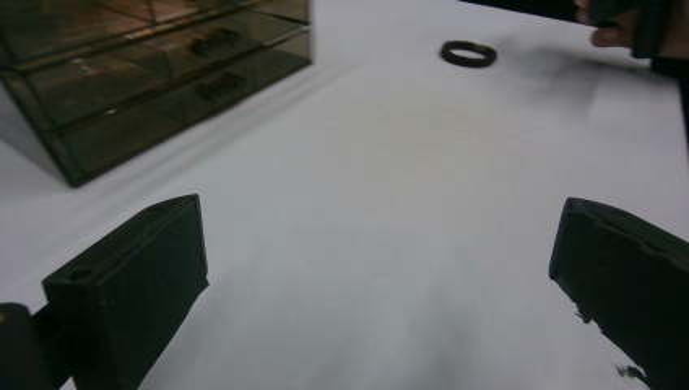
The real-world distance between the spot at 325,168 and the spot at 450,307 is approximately 0.116m.
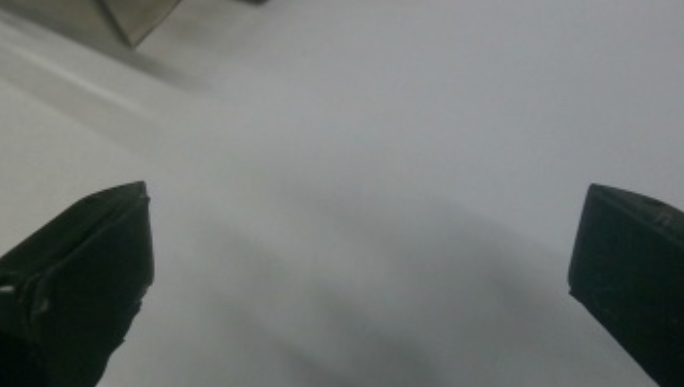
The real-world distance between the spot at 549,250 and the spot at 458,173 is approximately 0.041m.
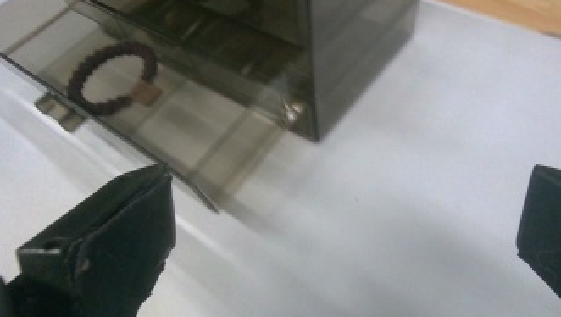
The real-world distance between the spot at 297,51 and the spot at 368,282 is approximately 0.120m.
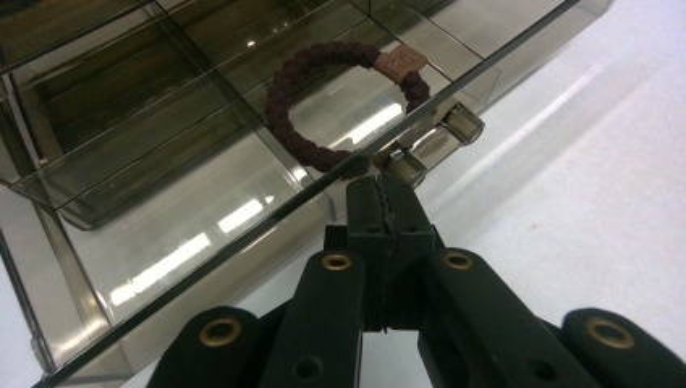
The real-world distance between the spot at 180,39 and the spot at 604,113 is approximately 0.234m.
